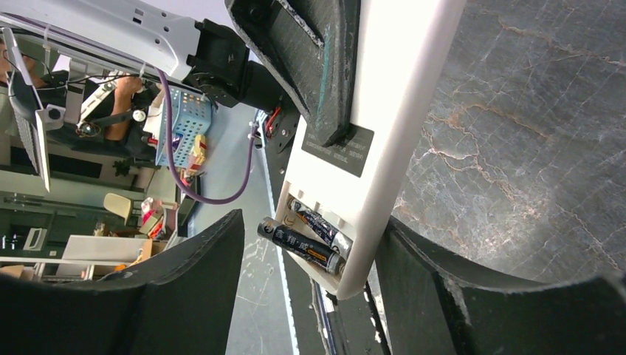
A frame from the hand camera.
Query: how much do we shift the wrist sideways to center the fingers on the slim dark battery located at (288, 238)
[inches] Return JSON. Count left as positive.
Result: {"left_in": 0.3}
